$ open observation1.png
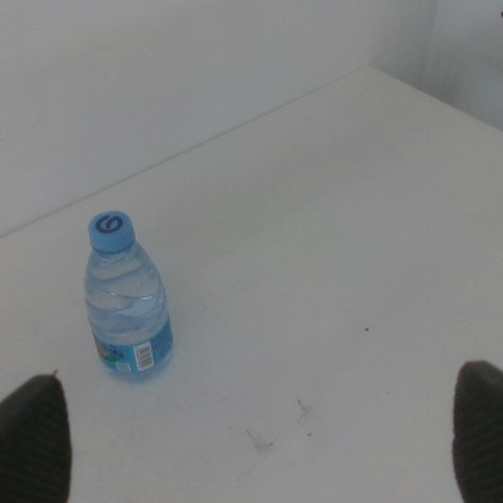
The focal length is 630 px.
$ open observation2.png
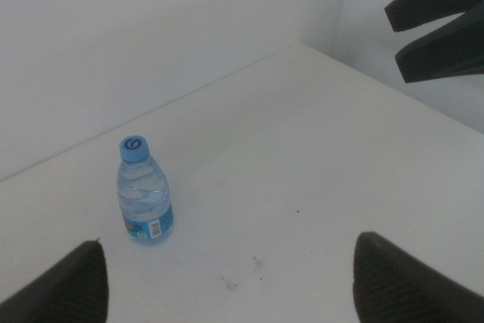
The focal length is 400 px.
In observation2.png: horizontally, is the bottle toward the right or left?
left

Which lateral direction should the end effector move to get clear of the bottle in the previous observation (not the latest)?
right

